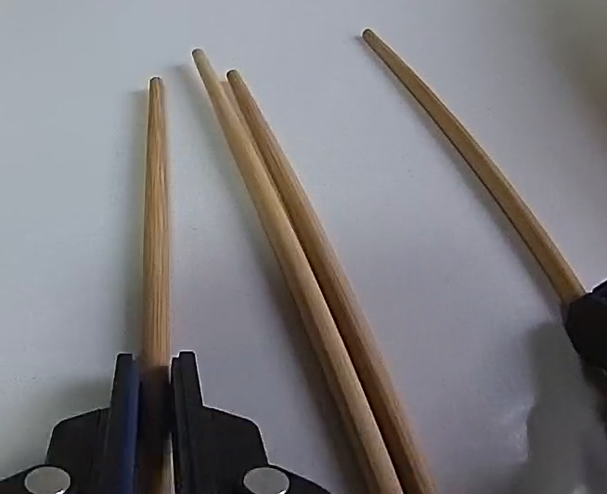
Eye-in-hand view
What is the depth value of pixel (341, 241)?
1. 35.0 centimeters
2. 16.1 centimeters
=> 2
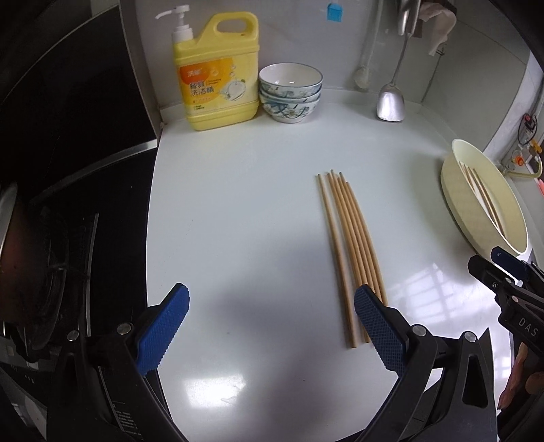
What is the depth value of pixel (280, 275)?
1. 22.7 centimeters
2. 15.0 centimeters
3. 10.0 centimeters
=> 1
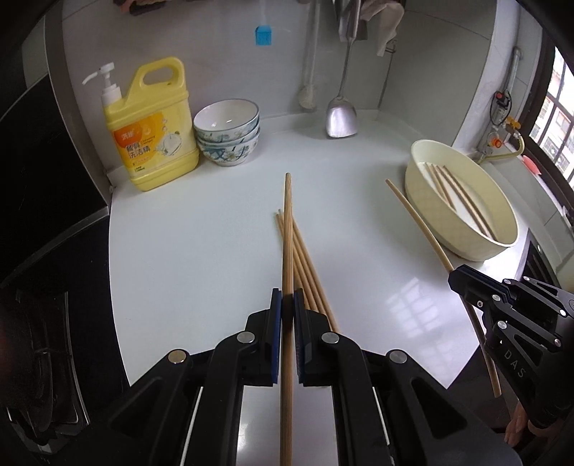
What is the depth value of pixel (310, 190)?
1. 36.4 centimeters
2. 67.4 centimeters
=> 1
